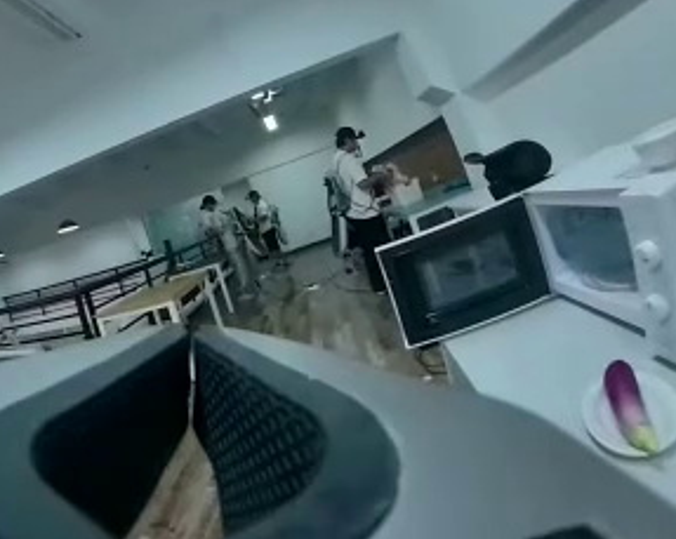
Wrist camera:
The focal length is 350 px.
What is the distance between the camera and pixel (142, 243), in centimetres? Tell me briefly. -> Along the camera's viewing axis, pixel (142, 243) is 391.6 centimetres out.
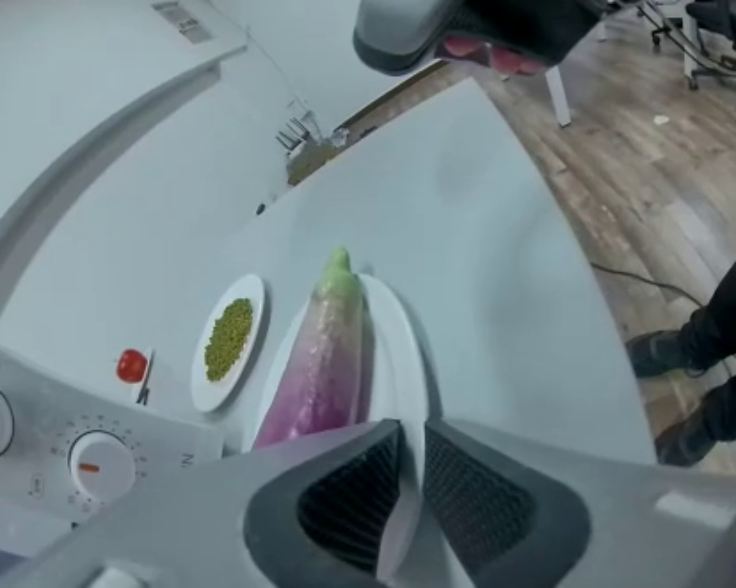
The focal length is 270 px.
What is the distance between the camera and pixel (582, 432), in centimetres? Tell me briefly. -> Along the camera's viewing axis, pixel (582, 432) is 7.2 centimetres out.
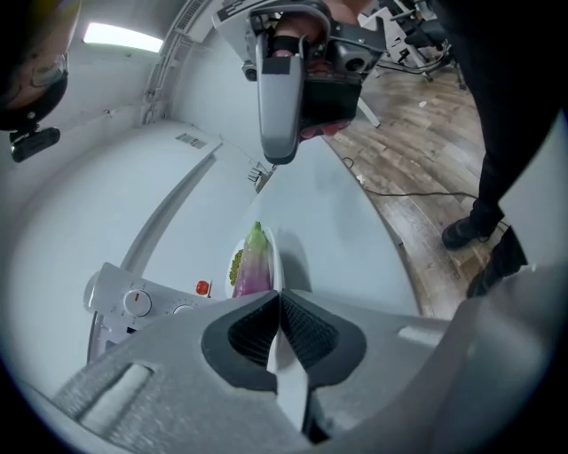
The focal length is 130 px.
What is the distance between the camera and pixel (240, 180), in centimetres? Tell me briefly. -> Along the camera's viewing axis, pixel (240, 180) is 243.4 centimetres out.
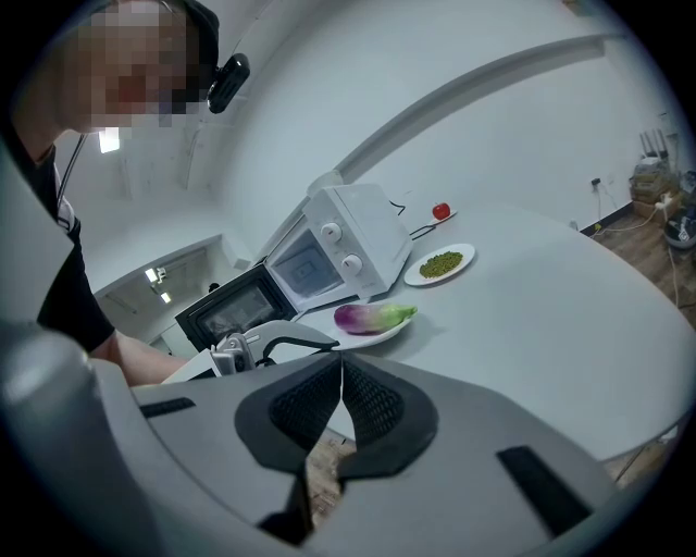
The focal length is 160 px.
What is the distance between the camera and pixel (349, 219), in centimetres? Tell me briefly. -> Along the camera's viewing axis, pixel (349, 219) is 30.5 centimetres out.
